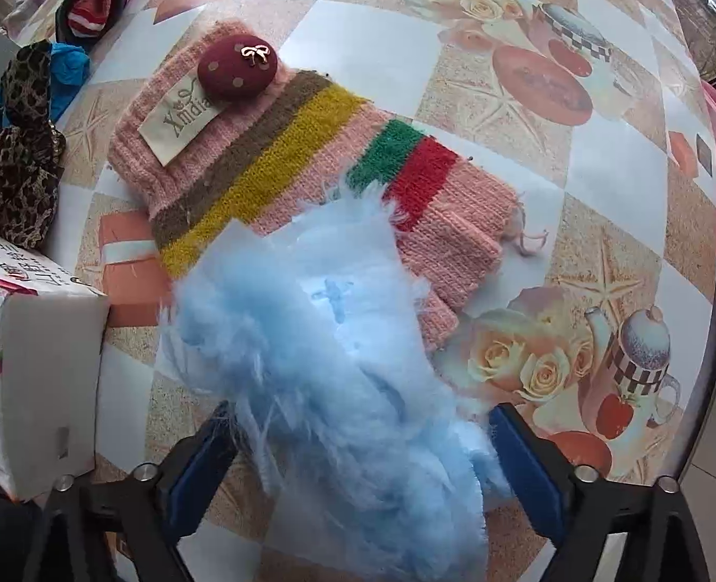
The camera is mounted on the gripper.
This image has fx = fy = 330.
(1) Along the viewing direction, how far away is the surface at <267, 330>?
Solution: 7.5 centimetres
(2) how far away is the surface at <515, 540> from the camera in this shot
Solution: 10.4 centimetres
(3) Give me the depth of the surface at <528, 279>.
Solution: 10.7 centimetres
